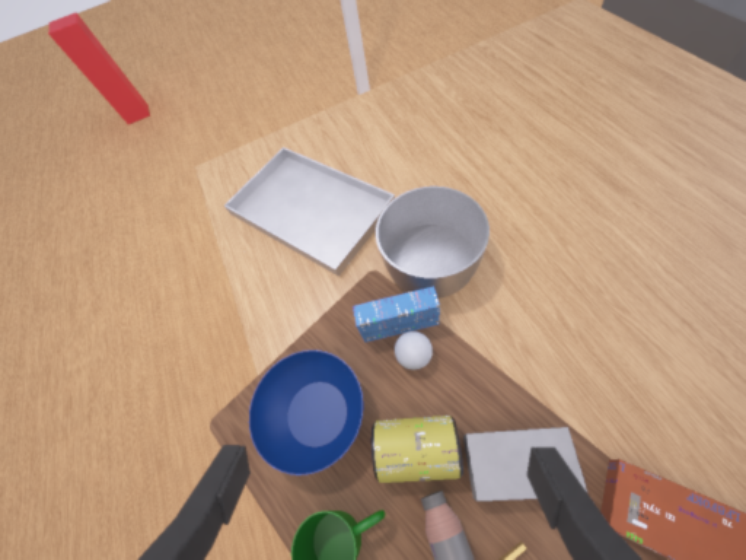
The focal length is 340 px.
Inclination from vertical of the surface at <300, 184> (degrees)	90
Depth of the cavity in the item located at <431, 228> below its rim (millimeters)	91
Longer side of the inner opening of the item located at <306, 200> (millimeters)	299
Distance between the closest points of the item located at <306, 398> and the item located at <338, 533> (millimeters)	42
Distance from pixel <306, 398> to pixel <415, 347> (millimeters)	190
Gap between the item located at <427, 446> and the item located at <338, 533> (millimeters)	28
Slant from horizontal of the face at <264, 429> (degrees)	62
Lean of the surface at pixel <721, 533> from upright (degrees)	90
